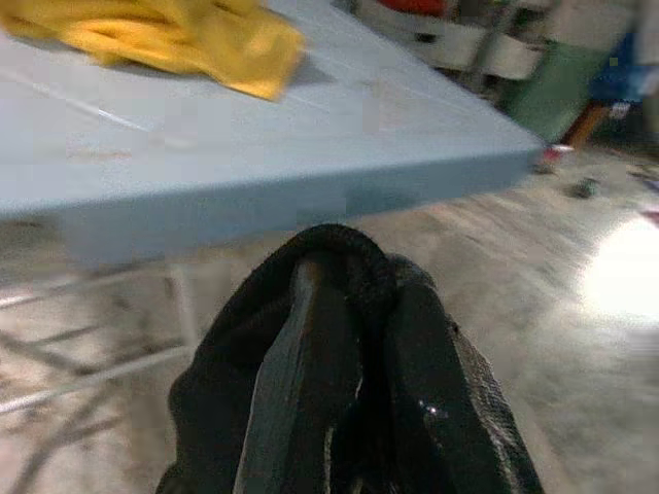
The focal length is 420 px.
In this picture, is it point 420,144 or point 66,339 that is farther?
point 66,339

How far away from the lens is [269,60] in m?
0.311

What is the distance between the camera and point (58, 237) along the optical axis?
0.189 meters

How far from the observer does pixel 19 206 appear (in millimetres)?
188

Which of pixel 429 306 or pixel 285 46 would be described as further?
pixel 285 46

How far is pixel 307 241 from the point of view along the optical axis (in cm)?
9.8

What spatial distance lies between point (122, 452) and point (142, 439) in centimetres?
3.9

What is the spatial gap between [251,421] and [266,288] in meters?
0.046

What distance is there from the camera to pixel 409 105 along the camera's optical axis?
1.206ft

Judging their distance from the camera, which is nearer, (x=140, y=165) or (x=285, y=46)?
(x=140, y=165)

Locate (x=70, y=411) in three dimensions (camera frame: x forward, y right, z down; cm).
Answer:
(81.7, -51.2, 32.0)

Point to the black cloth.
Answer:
(350, 360)

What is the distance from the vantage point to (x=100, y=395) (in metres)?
0.844

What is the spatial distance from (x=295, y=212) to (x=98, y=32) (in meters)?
0.173

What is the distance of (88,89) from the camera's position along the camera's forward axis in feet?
0.881

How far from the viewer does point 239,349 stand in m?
0.112

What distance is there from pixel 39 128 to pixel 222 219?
11.3 centimetres

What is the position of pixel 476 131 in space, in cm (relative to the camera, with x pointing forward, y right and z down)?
(35.7, 12.1, -9.8)
